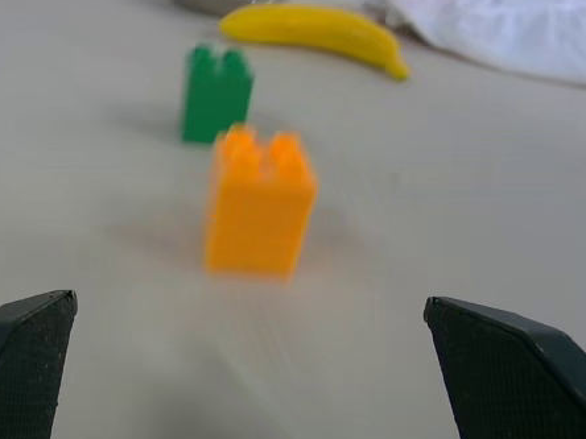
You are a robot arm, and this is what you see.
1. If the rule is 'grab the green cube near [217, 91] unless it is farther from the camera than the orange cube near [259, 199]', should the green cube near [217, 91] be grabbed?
no
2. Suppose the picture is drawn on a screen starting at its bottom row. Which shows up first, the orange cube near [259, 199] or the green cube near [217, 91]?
the orange cube
